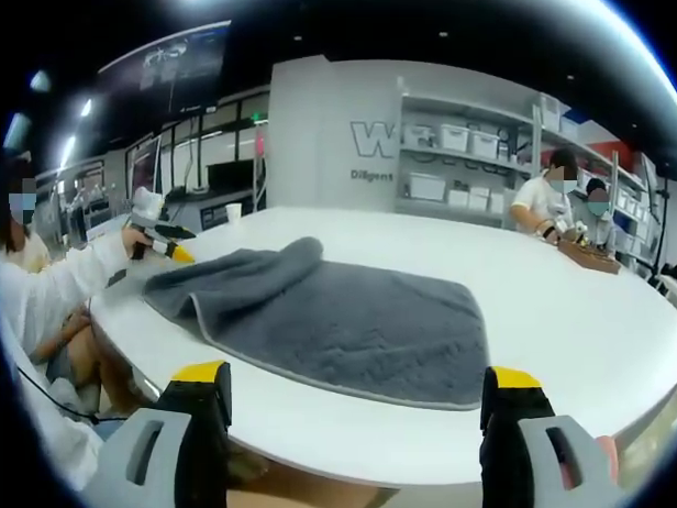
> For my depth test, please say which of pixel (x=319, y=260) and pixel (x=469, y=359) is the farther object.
pixel (x=319, y=260)
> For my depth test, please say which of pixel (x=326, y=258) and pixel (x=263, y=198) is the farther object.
pixel (x=263, y=198)
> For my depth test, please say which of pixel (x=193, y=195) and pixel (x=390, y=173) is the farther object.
pixel (x=390, y=173)
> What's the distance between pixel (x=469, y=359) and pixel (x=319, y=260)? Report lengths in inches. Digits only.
15.3
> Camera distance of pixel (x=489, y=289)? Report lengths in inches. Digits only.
17.1
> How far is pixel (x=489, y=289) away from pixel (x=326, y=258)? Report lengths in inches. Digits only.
15.7
